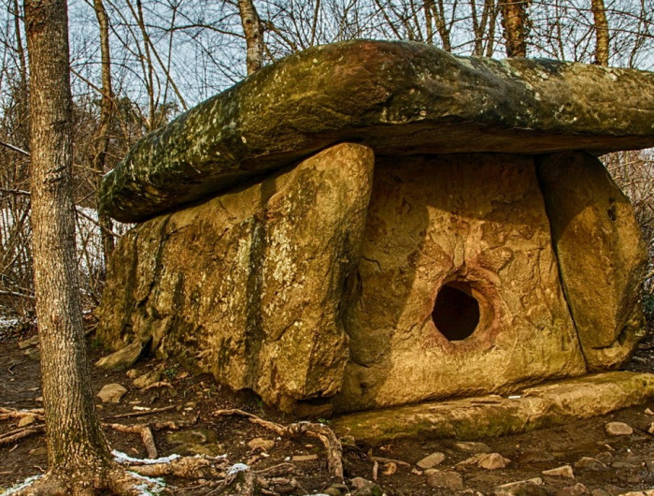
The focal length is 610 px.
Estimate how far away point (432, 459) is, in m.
3.33
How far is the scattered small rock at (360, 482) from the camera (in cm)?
284.8
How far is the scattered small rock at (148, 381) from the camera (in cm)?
429.3
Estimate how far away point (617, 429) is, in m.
3.84
